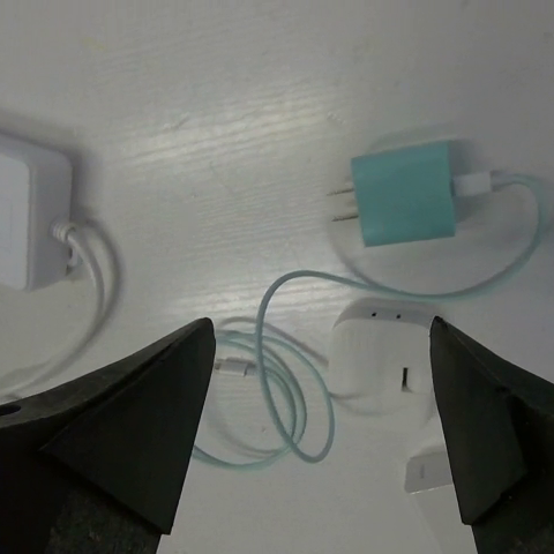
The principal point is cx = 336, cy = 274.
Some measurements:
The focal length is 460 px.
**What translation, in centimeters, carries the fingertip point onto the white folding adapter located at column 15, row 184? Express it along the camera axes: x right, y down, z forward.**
(-16.0, -6.5, 8.2)

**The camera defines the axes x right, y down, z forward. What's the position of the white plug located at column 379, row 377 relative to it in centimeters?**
(2.3, 5.4, 23.9)

